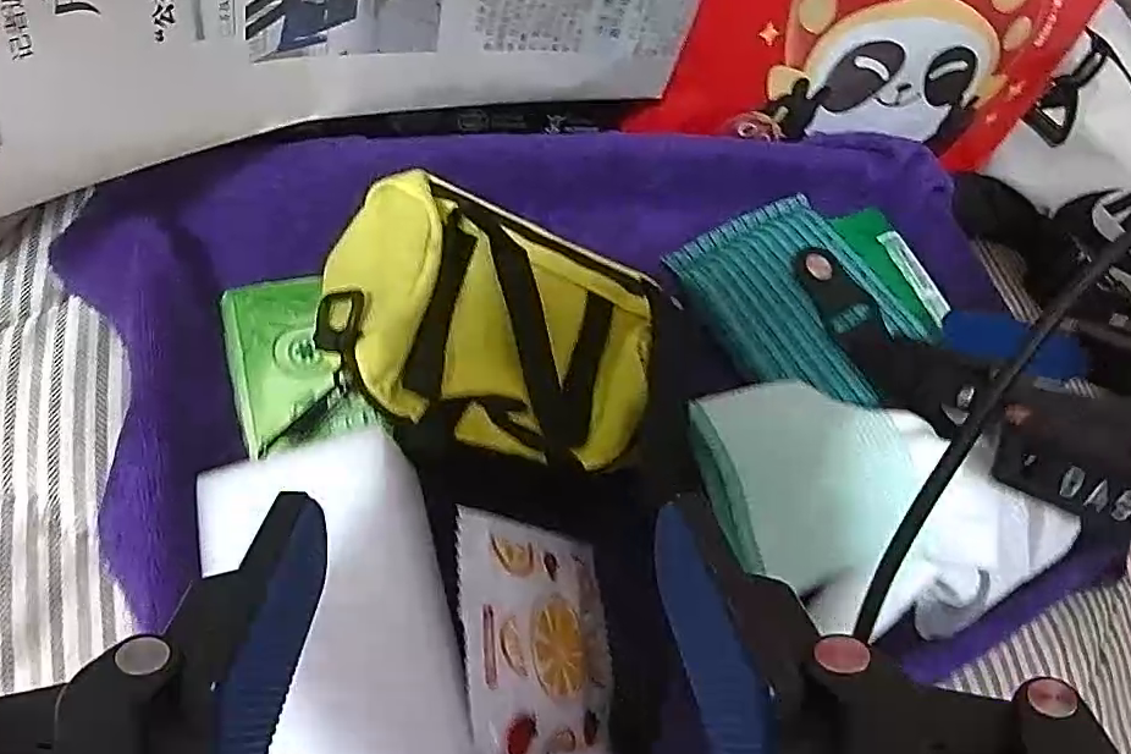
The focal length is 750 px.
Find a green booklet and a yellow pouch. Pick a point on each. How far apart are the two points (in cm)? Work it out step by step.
Green booklet: pixel (285, 351), depth ≈ 19.4 cm
Yellow pouch: pixel (490, 312), depth ≈ 20.7 cm
Gap across the image ≈ 5.5 cm
Depth gap = 20.7 - 19.4 = 1.3 cm
Distance = sqrt(gap across the image^2 + depth gap^2) = sqrt(5.5^2 + 1.3^2) = 5.7 cm
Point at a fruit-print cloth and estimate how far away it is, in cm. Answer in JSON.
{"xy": [546, 643], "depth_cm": 17.1}
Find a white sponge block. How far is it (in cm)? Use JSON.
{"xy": [331, 643], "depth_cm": 14.7}
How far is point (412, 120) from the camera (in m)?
0.247
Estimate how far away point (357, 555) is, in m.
0.156
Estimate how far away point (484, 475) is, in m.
0.185
